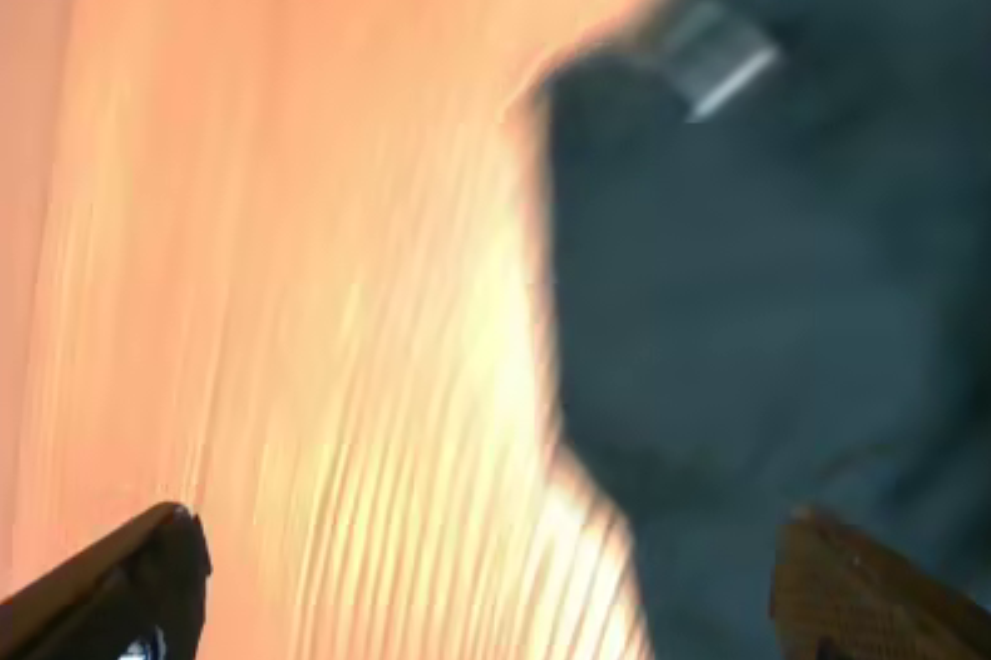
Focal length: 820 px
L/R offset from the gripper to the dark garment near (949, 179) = 14.7 cm right
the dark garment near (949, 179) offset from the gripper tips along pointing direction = 17.4 cm
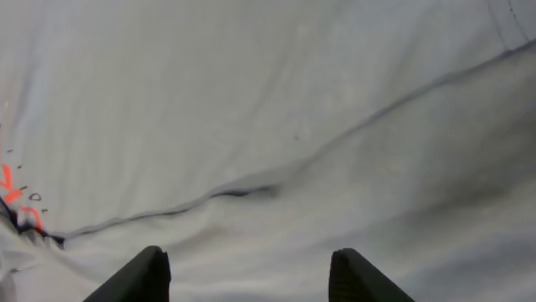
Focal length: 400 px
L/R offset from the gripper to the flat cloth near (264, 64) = 0.8 cm right
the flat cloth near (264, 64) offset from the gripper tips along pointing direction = 12.9 cm
